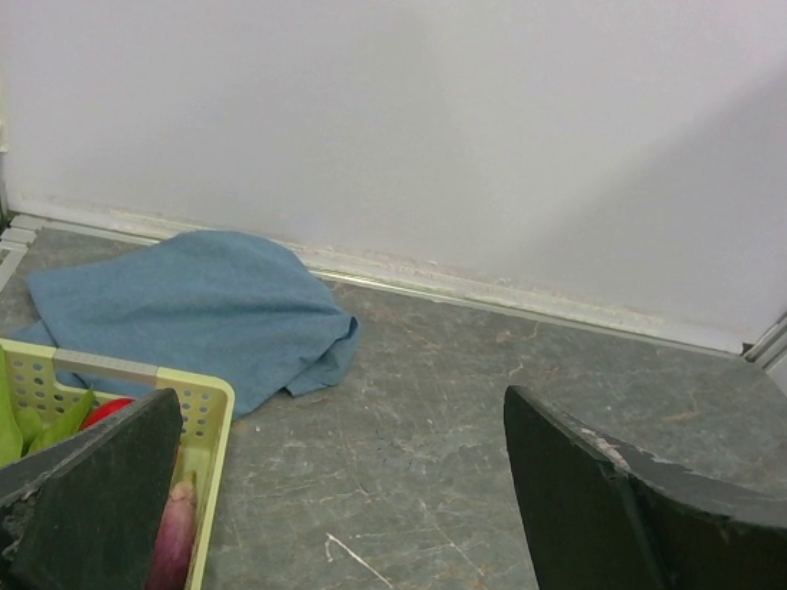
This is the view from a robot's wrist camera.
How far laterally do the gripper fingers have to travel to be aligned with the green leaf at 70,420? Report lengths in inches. 8.2 left
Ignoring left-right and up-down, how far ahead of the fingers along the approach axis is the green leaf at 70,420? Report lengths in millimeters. 136
